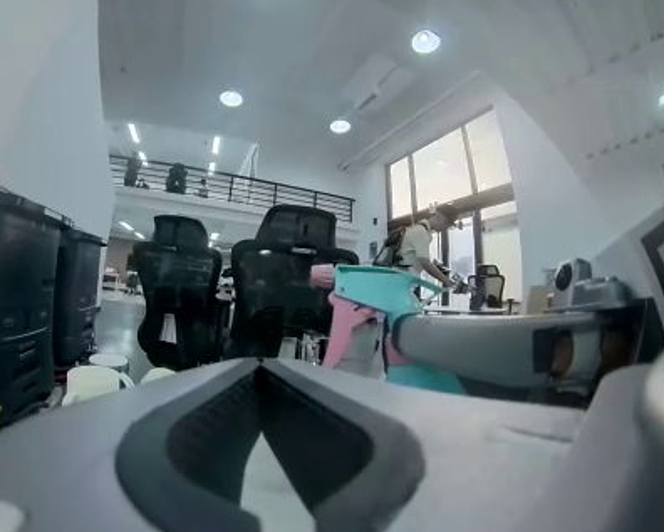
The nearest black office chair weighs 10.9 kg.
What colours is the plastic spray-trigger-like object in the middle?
teal and pink
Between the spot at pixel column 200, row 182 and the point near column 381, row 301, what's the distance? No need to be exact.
21 ft.
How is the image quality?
The picture is somewhat soft and hazy, with wide-angle distortion and bright windows.
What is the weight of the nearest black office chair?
10.9 kg
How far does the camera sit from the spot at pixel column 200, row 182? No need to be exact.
18 ft.
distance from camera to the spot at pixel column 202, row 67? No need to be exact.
13 ft.
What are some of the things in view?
office chairs, a person, a railing, windows, ceiling lights, black bins
